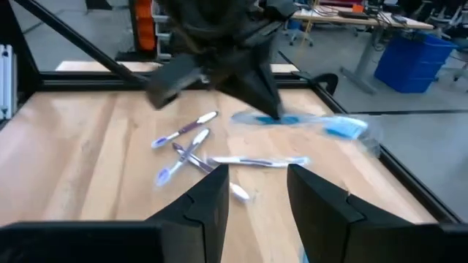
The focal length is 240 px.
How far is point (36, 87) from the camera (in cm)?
54.2
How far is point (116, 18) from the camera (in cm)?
234.8
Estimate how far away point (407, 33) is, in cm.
264.2
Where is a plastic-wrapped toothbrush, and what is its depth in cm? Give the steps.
Pixel: (235, 160)
Opposite edges: (208, 162), (308, 162)
Span in the image = 308 - 208 = 100 px
Actual span ≈ 19.4 cm
Depth = focal length × actual span / span in the image = 240 × 19.4 / 100 = 46.6 cm
